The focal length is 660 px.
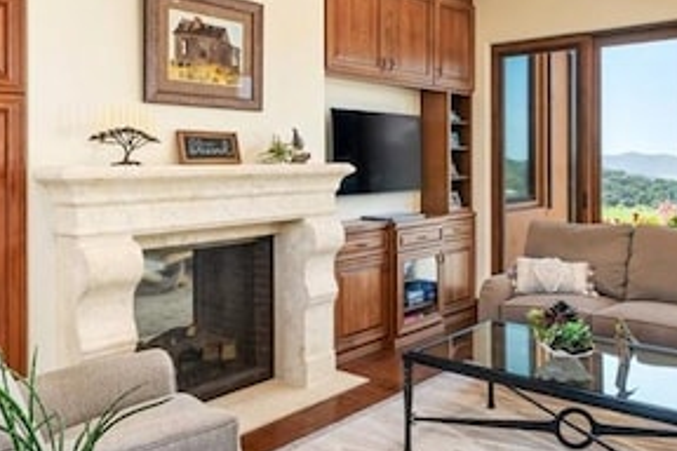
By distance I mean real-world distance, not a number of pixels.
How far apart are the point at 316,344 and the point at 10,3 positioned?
7.81 feet

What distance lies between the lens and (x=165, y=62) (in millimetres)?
3498

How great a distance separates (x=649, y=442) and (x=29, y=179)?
3.04 meters

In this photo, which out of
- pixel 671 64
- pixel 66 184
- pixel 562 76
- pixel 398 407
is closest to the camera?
pixel 66 184

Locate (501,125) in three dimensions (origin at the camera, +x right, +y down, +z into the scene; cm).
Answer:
(142, -86, 543)

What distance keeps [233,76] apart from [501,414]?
2356 millimetres

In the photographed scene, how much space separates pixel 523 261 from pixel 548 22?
2.12m

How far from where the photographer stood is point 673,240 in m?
3.82

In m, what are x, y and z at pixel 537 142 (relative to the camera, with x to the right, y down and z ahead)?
(1.75, -0.73, 5.49)

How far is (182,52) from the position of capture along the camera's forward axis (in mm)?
3567

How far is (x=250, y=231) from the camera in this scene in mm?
4006

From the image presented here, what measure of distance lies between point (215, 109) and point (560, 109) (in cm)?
300

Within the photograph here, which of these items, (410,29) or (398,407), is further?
(410,29)

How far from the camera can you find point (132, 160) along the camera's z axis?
3409mm

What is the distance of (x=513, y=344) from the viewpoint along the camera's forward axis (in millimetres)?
3114

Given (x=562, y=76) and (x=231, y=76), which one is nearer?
(x=231, y=76)

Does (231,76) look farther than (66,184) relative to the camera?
Yes

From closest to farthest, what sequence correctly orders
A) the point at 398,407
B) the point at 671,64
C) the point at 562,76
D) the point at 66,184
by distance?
the point at 66,184 < the point at 398,407 < the point at 671,64 < the point at 562,76

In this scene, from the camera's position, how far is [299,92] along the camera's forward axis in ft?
13.7

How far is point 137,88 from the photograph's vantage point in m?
3.43

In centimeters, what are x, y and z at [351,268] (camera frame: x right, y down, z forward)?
(12, 29, 456)

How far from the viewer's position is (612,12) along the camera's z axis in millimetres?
4596

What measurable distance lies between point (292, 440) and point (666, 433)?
1.73m
